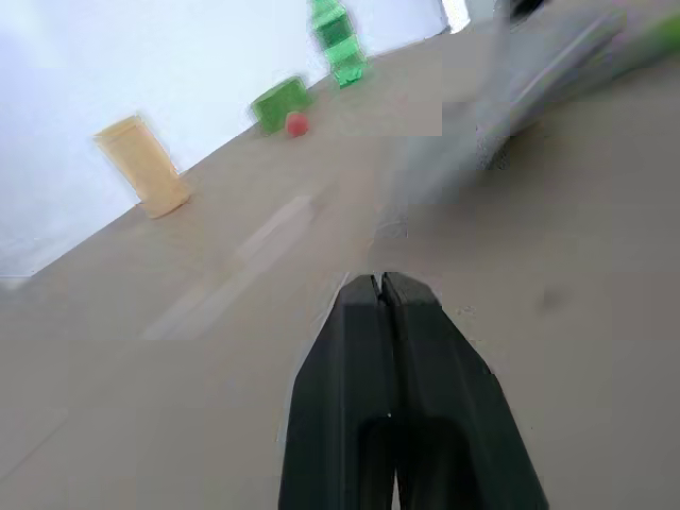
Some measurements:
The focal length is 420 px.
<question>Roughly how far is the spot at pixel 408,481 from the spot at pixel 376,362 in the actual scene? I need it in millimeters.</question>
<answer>18 mm</answer>
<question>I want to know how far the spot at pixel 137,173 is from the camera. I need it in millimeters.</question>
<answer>521 mm</answer>
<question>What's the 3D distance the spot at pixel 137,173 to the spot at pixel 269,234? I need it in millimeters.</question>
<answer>283 mm</answer>
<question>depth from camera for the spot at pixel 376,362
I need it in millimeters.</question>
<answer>66 mm</answer>
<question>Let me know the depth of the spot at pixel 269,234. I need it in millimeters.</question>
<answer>338 mm</answer>
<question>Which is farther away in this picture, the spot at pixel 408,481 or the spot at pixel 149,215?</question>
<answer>The spot at pixel 149,215</answer>
